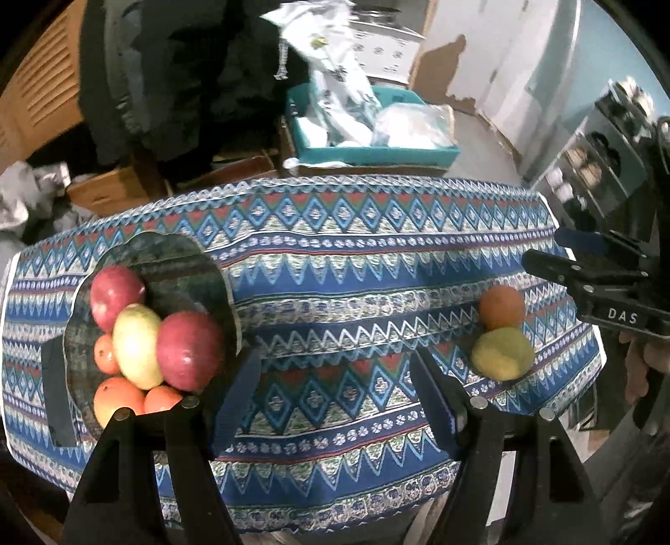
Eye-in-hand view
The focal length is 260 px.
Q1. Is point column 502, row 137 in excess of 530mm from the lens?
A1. Yes

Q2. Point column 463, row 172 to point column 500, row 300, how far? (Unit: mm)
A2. ~1020mm

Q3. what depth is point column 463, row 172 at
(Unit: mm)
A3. ~1025mm

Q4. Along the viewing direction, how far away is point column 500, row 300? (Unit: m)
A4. ~0.266m

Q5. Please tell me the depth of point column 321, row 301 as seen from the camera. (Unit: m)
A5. ~0.265m

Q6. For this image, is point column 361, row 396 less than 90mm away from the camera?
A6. No

